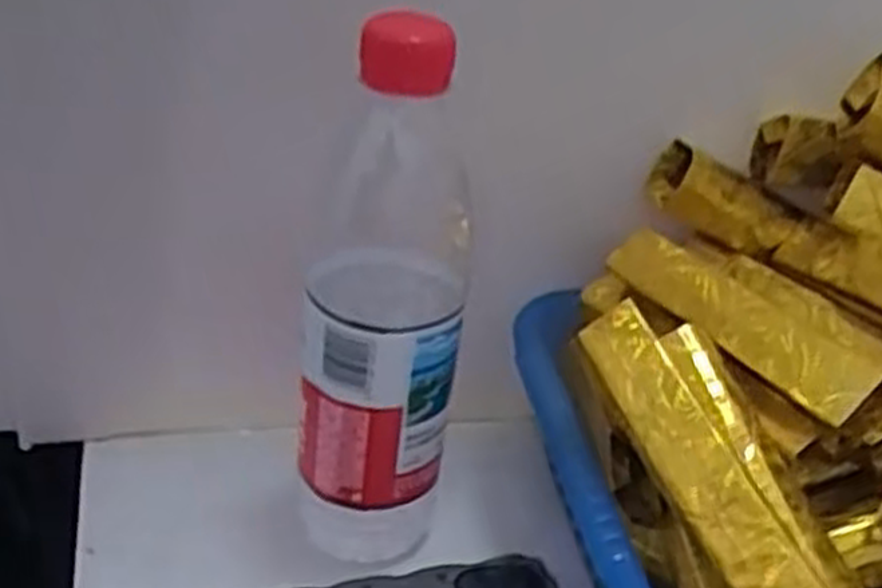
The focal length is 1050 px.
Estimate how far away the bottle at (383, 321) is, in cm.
42.2
